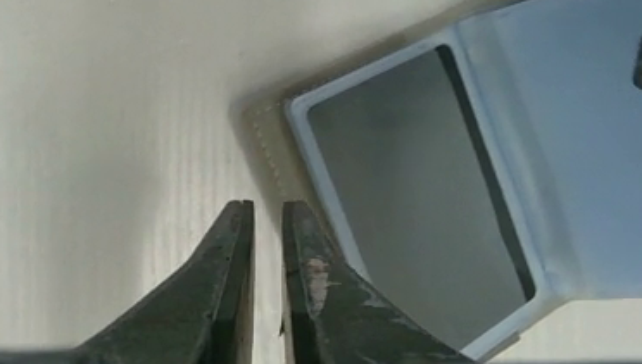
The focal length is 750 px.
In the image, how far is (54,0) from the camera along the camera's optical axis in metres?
0.182

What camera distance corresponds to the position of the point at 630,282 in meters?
0.227

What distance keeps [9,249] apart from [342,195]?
0.087 m

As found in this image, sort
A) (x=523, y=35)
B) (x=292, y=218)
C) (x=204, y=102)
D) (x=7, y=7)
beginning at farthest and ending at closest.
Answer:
(x=523, y=35)
(x=204, y=102)
(x=7, y=7)
(x=292, y=218)

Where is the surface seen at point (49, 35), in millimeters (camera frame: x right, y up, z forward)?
(-69, 37, 182)

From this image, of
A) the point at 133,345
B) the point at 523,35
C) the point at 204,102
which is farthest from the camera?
the point at 523,35

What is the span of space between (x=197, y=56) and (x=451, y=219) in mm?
86

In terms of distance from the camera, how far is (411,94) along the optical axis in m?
0.213

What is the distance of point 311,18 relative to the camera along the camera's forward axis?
0.211m

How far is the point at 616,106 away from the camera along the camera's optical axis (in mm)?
207

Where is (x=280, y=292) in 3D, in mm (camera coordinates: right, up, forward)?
(-12, -30, 211)

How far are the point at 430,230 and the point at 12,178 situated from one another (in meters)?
0.114

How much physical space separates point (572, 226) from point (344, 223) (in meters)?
0.075

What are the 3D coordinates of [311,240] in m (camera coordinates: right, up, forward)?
(-0.002, -0.009, 0.118)

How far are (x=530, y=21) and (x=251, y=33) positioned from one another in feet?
0.270

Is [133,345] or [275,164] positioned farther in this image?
[275,164]

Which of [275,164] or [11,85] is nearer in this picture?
[11,85]

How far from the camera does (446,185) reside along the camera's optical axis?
8.59 inches

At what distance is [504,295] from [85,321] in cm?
12.1

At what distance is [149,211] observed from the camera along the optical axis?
195 millimetres

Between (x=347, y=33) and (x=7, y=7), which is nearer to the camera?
(x=7, y=7)

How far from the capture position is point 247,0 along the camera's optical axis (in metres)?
0.203

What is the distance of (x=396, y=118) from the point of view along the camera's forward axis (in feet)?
0.692
